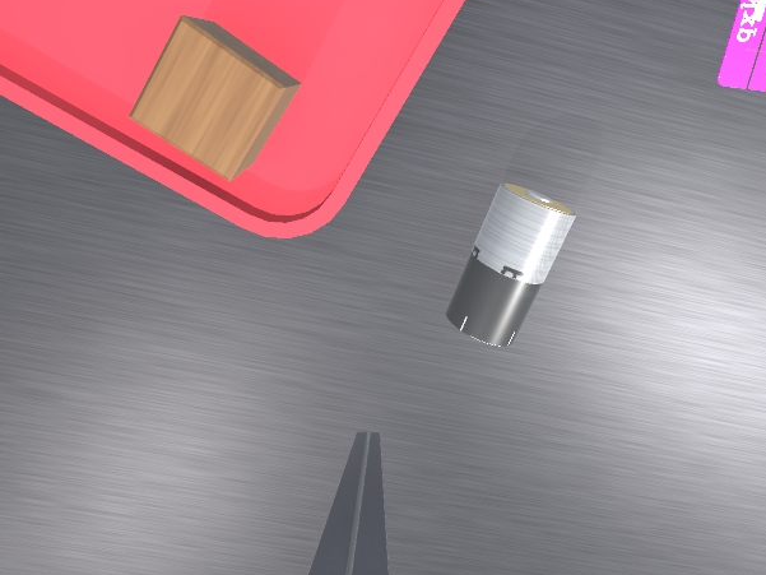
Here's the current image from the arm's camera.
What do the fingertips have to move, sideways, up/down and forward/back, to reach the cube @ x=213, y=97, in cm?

5.7 cm left / 7.0 cm up / 8.6 cm forward

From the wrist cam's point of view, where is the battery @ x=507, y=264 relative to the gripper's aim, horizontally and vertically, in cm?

4.6 cm right / 0.7 cm up

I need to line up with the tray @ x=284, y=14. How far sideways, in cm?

4.0 cm left

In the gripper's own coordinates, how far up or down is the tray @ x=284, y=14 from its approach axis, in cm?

9.8 cm up

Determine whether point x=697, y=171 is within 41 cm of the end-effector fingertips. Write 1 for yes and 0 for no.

1

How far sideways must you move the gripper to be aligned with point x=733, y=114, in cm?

14.2 cm right

